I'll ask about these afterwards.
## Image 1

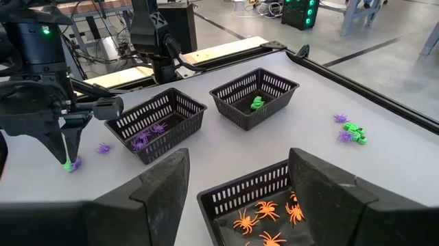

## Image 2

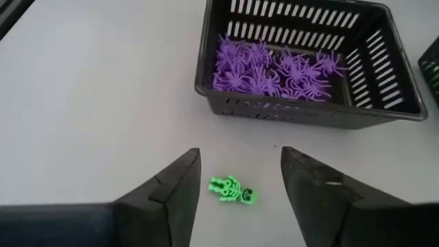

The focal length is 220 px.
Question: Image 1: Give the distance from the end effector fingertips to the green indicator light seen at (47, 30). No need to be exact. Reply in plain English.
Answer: I estimate 276mm.

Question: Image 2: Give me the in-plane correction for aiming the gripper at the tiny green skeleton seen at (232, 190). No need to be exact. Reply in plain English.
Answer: Move 1mm to the left and 49mm down to align with the tiny green skeleton seen at (232, 190).

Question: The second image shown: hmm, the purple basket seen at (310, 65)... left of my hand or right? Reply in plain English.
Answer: Pretty sure it's right.

